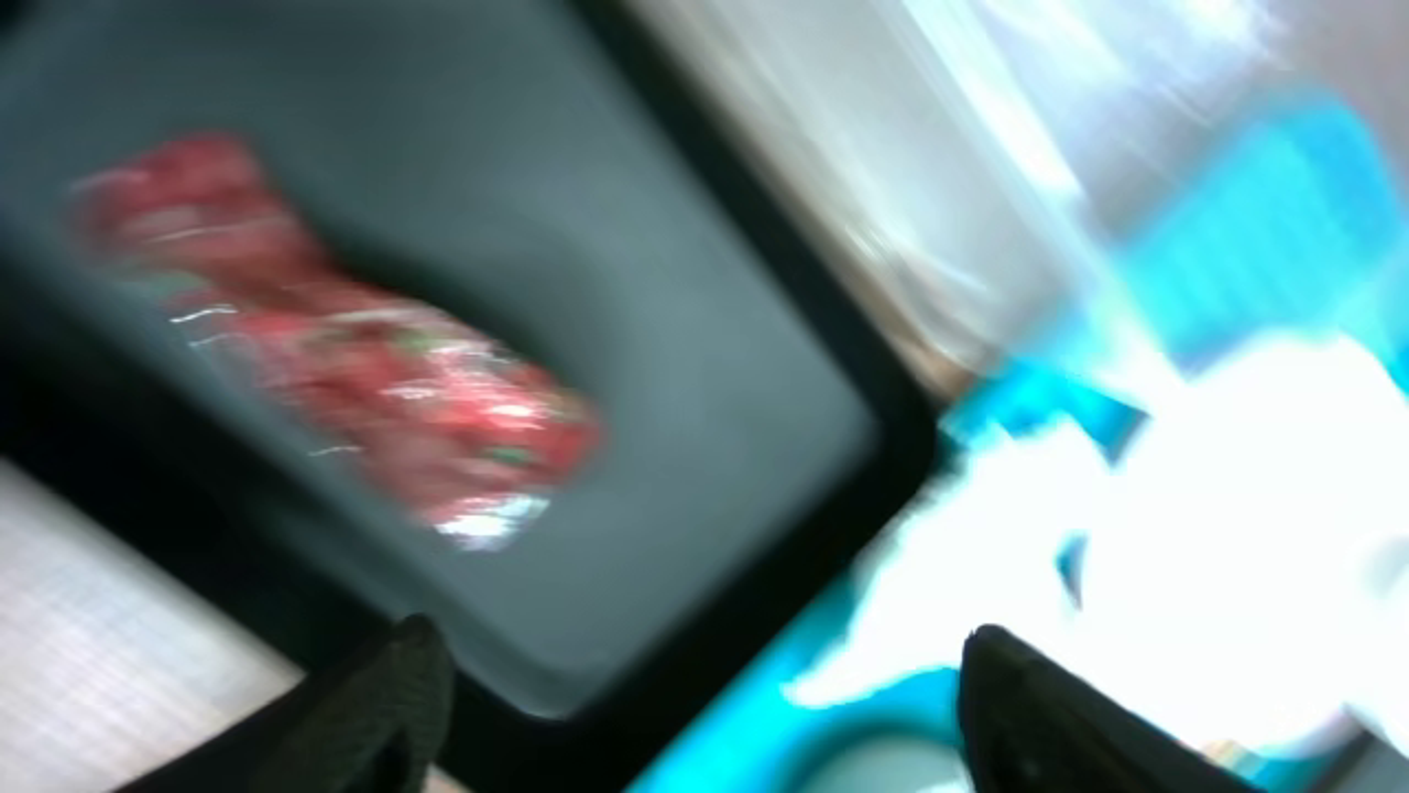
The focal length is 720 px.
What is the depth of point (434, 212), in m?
0.210
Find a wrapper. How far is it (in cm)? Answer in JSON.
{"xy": [467, 432], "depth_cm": 20.9}
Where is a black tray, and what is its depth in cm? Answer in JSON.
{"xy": [520, 183], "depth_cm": 21.5}
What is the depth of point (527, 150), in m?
0.213
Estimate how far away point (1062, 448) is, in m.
0.274
